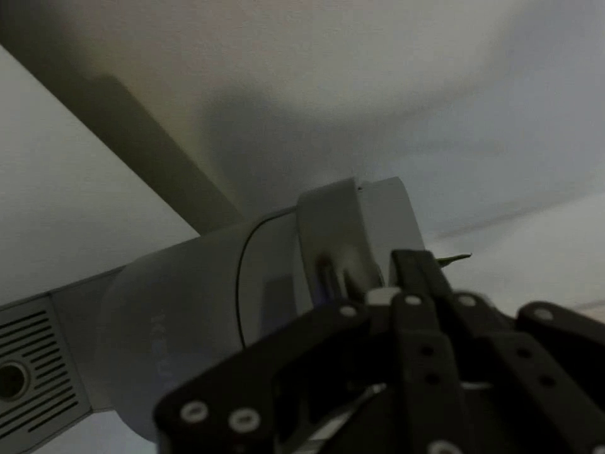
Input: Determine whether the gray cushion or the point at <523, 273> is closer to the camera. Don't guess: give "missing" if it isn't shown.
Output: missing
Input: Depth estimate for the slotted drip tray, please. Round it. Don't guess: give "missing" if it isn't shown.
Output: around 37 centimeters
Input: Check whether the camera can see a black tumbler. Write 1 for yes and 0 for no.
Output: 0
